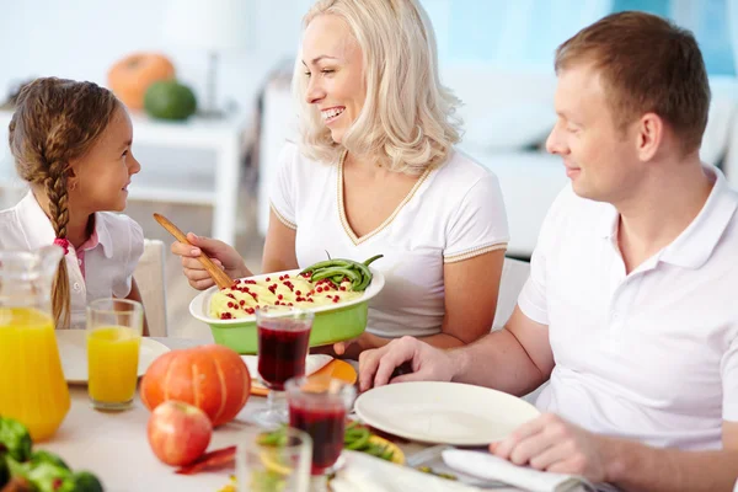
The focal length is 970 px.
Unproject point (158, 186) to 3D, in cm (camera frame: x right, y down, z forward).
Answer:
(-120, -34, 554)

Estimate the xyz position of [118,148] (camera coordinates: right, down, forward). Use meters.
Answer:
(-0.51, -0.20, 1.98)

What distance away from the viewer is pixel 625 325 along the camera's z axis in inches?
60.7

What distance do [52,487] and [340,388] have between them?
13.8 inches

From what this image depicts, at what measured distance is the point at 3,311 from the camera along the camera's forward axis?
3.99 ft

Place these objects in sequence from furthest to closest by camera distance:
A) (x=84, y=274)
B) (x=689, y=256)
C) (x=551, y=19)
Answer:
1. (x=551, y=19)
2. (x=84, y=274)
3. (x=689, y=256)

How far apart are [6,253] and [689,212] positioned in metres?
0.99

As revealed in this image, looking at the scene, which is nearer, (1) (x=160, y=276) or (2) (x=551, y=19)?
(1) (x=160, y=276)

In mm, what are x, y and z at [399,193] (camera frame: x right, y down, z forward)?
(64, -112, 2080)

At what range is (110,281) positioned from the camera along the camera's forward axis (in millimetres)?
2068

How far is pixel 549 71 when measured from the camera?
5484mm

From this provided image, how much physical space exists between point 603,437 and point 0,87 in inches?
222

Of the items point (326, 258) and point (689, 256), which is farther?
point (326, 258)

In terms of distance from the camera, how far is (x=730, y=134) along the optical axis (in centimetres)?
481

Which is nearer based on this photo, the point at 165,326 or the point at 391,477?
the point at 391,477

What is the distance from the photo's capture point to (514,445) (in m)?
1.25

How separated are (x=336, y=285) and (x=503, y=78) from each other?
3.98 meters

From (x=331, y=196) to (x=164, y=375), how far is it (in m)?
0.91

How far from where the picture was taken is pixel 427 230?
202cm

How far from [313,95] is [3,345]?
1.01 meters

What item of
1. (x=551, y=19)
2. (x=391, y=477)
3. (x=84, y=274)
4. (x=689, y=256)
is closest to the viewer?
(x=391, y=477)

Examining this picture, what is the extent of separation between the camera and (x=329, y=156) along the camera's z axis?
217 cm

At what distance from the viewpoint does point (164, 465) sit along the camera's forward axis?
1.21 m
